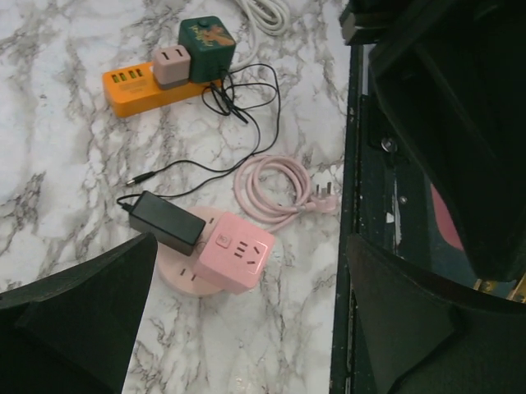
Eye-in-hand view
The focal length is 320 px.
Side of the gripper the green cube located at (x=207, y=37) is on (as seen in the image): left
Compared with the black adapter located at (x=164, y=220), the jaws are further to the right in the image.
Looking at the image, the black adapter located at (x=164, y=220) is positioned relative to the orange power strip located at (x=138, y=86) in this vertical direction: down.
